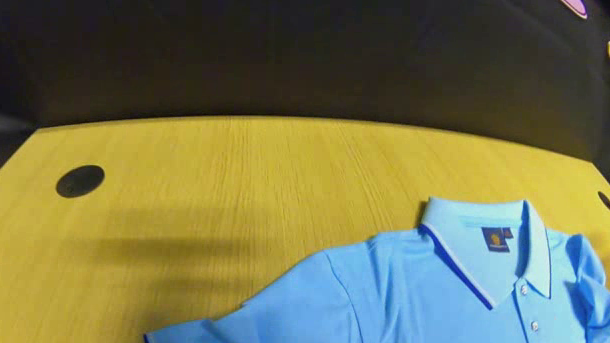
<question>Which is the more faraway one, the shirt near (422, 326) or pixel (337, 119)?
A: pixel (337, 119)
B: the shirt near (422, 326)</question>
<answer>A</answer>
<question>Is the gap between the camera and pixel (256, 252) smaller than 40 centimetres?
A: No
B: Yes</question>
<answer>B</answer>
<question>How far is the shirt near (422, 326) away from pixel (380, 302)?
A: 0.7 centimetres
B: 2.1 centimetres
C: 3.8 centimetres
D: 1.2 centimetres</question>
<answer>C</answer>
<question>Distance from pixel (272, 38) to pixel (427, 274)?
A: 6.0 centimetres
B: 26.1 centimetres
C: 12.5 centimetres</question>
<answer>B</answer>
